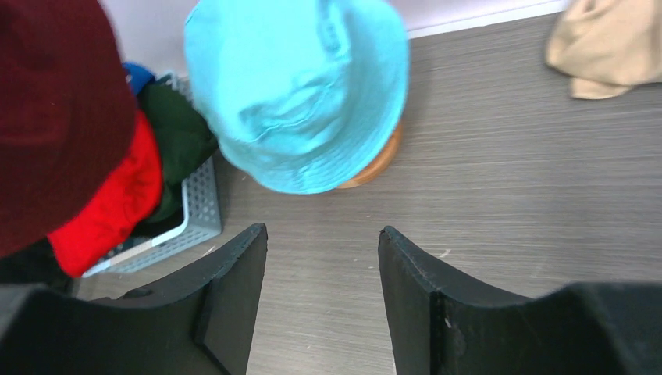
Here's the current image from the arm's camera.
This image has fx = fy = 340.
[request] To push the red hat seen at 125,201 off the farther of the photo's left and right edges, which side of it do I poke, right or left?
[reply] left
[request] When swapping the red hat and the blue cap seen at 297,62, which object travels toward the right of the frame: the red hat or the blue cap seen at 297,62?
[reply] the red hat
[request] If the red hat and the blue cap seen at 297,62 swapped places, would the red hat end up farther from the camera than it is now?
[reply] no
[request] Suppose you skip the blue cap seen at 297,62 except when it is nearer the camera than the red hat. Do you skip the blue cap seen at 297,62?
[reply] no
